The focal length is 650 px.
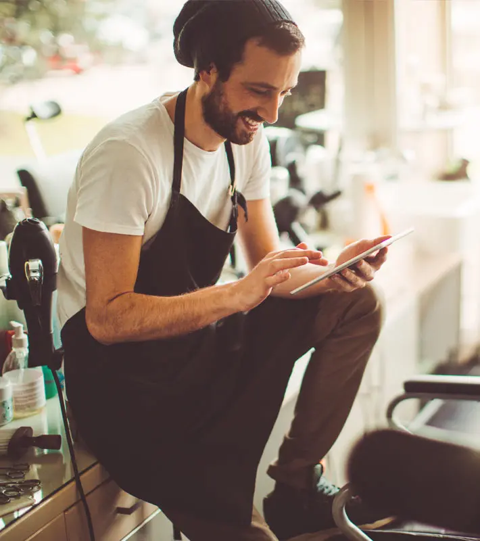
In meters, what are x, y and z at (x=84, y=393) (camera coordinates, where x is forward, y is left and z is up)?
(1.29, 0.31, -0.24)

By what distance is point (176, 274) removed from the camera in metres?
1.33

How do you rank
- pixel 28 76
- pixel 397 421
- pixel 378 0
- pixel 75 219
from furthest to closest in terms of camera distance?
pixel 378 0 → pixel 28 76 → pixel 397 421 → pixel 75 219

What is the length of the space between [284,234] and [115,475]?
4.31ft

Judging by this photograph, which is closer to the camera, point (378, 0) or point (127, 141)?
point (127, 141)

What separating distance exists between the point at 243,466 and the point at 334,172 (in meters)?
1.76

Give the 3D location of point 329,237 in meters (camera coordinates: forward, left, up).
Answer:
(2.74, -0.38, 0.14)

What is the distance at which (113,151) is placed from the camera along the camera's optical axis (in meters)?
1.21

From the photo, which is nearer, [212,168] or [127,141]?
[127,141]

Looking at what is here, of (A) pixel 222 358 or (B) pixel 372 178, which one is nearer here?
(A) pixel 222 358

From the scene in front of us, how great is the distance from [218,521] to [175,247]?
0.53 meters

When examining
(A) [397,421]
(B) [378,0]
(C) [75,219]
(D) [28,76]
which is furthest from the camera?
(B) [378,0]

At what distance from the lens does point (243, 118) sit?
133 centimetres

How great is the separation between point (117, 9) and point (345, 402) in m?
1.84

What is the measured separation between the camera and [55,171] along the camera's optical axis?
7.08 ft

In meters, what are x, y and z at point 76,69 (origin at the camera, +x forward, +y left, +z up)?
(2.52, 0.63, 0.78)

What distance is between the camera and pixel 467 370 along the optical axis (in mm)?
2842

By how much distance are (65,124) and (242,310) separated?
1.72m

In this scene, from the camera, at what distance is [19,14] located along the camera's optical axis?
88.2 inches

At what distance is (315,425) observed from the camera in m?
1.44

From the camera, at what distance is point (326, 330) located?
144 cm

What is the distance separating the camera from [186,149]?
1.36 m

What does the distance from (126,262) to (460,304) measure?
2064 mm
